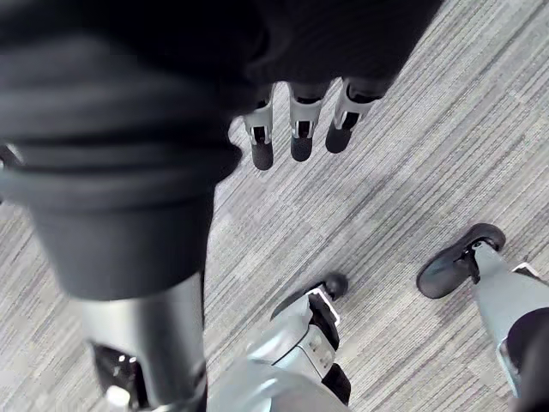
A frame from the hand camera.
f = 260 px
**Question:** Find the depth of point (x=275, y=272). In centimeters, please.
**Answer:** Approximately 59.1 cm.

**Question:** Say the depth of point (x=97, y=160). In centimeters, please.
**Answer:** Approximately 4.7 cm.

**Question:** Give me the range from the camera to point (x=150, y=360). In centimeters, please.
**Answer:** Approximately 7.4 cm.

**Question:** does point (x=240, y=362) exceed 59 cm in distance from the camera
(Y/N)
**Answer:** N.

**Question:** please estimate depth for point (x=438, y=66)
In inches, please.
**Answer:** Approximately 21.2 in.

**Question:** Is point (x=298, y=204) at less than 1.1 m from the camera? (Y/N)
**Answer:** Y.

